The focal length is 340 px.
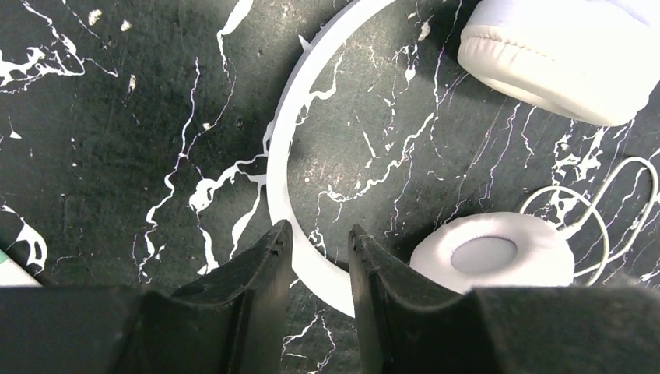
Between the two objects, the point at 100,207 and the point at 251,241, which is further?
the point at 251,241

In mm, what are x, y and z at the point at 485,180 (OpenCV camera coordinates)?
(109, -7, 227)

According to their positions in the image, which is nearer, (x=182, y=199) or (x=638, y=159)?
(x=182, y=199)

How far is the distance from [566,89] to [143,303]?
0.158 meters

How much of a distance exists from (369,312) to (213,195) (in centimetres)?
12.5

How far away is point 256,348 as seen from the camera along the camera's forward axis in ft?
0.259

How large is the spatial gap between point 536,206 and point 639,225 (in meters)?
0.122

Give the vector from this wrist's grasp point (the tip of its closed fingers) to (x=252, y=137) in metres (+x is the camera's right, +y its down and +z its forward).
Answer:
(-0.035, -0.045, 0.028)

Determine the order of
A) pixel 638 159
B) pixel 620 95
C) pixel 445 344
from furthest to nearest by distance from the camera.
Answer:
pixel 638 159 → pixel 620 95 → pixel 445 344

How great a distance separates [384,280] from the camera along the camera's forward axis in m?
0.083

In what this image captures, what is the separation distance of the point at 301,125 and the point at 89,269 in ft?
0.464

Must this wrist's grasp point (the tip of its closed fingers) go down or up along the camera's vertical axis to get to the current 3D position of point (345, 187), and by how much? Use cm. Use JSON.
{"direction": "up", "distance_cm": 1.9}

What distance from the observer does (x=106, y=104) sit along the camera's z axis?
0.154 metres

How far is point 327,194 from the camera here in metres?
0.202

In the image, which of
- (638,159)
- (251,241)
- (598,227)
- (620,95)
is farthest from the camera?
(598,227)

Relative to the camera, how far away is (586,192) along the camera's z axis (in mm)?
257

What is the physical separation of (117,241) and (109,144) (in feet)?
0.178

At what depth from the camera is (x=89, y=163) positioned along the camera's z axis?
0.163 m

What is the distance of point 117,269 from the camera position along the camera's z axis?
0.188m

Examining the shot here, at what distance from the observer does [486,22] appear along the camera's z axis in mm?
136

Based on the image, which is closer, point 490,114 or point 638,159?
point 490,114

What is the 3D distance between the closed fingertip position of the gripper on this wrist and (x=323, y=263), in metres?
0.069

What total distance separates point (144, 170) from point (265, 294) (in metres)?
0.117

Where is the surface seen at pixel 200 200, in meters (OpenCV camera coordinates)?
(-0.068, 0.006, 0.184)

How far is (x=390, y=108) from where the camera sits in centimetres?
18.9

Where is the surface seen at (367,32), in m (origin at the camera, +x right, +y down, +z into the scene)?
(0.022, -0.080, 0.170)

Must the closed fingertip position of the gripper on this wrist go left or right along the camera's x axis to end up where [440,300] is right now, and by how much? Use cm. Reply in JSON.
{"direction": "right", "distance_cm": 2.7}
